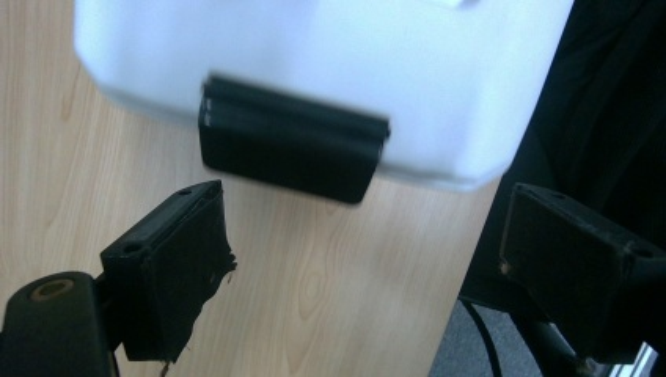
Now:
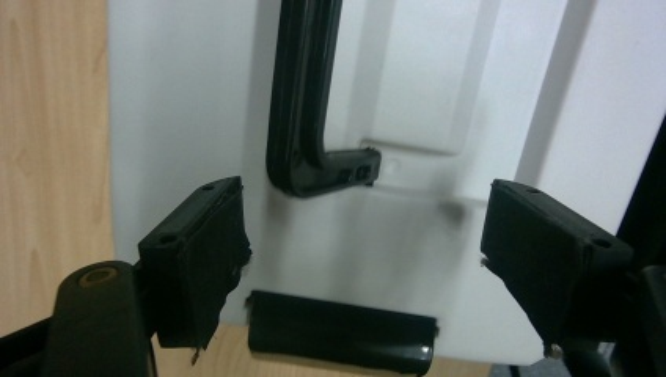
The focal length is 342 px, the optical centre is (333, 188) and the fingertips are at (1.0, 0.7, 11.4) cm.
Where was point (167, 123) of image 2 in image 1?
out of view
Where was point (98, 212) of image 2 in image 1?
[67, 111]
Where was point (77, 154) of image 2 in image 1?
[53, 46]
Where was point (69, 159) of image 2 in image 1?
[44, 50]
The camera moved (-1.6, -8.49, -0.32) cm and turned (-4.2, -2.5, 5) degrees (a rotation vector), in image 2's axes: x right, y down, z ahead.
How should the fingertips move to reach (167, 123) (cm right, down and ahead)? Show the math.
In image 1: out of view, so can't triangulate
Depth by eye ≈ 10.4 cm
Right of the camera = (x − centre x) × depth ÷ focal length = (167 − 333) × 10.4 ÷ 342 = -5.0 cm
Down from the camera = (y − centre y) × depth ÷ focal length = (123 − 188) × 10.4 ÷ 342 = -2.0 cm
From the fingertips = (right, down, depth) − fingertips = (-5.0, -2.0, 10.4) − (1.0, 0.7, 11.4) = (-6.0, -2.7, -1.0) cm
Would the fingertips close on that exact spot? no
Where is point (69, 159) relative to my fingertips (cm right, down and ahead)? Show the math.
In image 1: (44, 50)
Lens distortion: small
With the camera's turn undone = (44, 50) rotated by (4.2, 2.5, -5) degrees = (49, 51)
Parallax in y = 51 − 159 = -108 px
Pixels from centre = 51 − 188 = -137 px
Depth = (focal length × move down − pixels from centre × move ahead) ÷ parallax = (342 × (-8.49) − (-137) × (-0.32)) ÷ (-108) = (-2903.58 − 43.84) ÷ (-108) = -2947.42 ÷ (-108) = 27.3 cm
Right of the camera ≈ -21.3 cm
Down from the camera ≈ -2.4 cm
From the fingertips = (right, down, depth) − fingertips = (-21.3, -2.4, 27.3) − (1.0, 0.7, 11.4) = (-22.3, -3.1, 15.9) cm
Would the fingertips close on that exact spot? no
